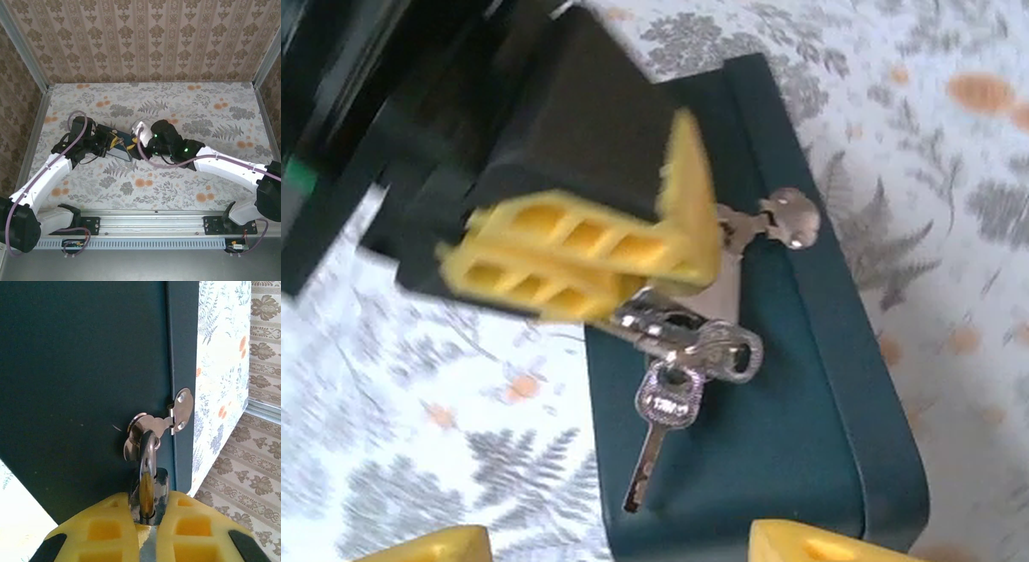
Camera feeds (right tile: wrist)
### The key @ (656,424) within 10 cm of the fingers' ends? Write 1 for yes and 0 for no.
1

